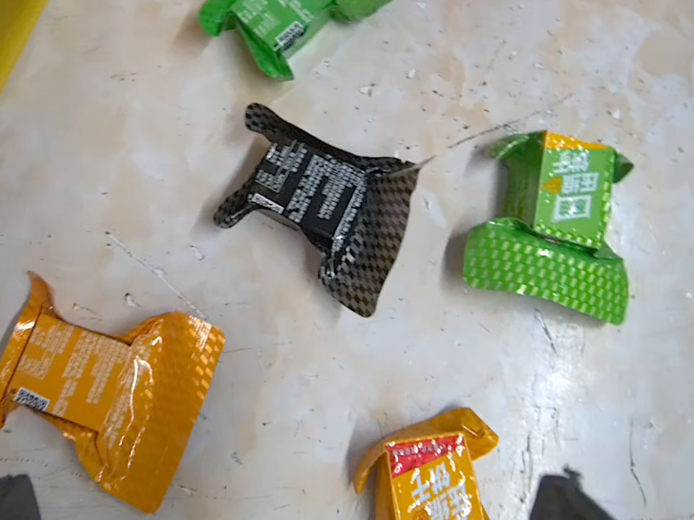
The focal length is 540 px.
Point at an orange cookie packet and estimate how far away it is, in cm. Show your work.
Pixel: (121, 391)
Edges: (5, 349), (194, 424)
Size in pixels = √((194 − 5)² + (424 − 349)²) = 203 px
Physical size ≈ 8.0 cm
Distance = focal length × physical size / size in pixels = 540 × 8.0 / 203 = 21.3 cm
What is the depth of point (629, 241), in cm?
23.4
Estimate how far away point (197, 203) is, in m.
0.244
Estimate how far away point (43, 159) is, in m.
0.252
